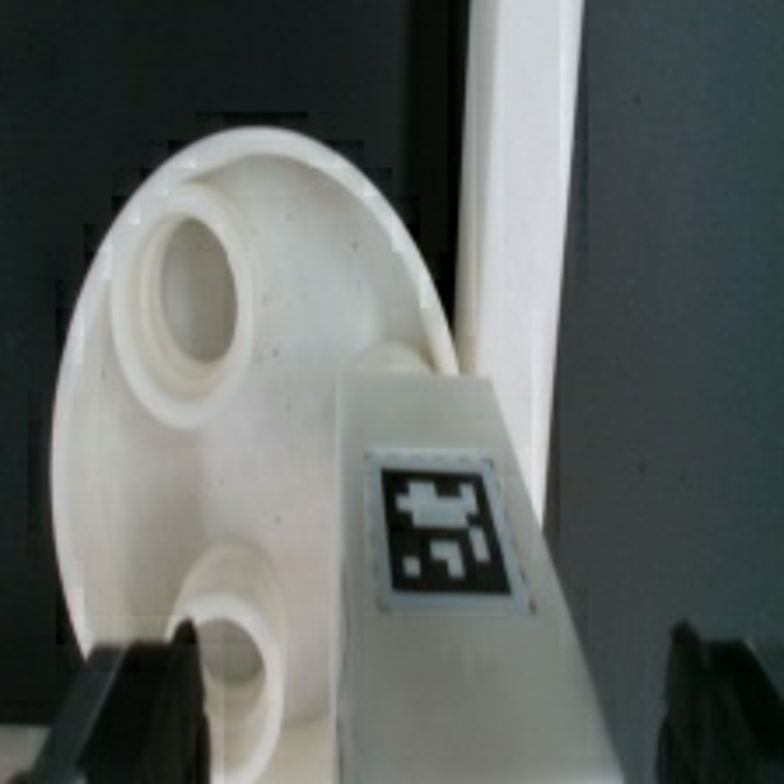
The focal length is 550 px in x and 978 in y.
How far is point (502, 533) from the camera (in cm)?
9.8
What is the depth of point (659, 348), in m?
0.177
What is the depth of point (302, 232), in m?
0.148
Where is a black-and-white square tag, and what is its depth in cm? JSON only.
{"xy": [442, 540], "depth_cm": 9.5}
